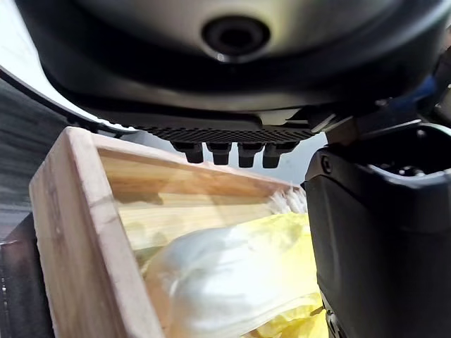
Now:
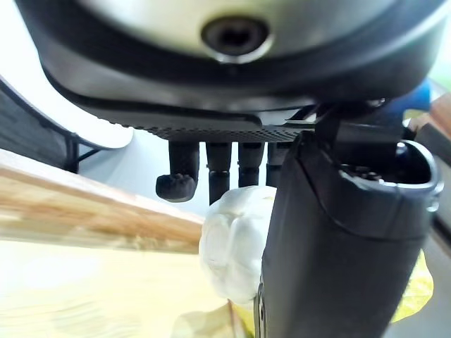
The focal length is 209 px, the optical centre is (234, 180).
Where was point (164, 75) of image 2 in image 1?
on the gripper
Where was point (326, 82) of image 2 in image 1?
on the gripper
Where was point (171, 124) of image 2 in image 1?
on the gripper
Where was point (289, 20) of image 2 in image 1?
moved
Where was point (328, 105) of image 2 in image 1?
on the gripper
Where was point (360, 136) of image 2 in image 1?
moved
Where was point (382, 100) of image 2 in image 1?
moved
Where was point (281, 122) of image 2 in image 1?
on the gripper
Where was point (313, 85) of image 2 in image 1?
on the gripper
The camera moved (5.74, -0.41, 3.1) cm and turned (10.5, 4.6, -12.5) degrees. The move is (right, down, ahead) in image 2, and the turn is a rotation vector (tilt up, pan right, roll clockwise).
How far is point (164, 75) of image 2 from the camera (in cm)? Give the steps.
Same point in image 1: it moves with the camera, so can't triangulate
Depth ≈ 4.4 cm
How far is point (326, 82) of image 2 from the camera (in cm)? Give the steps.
Same point in image 1: it moves with the camera, so can't triangulate
Depth ≈ 4.2 cm
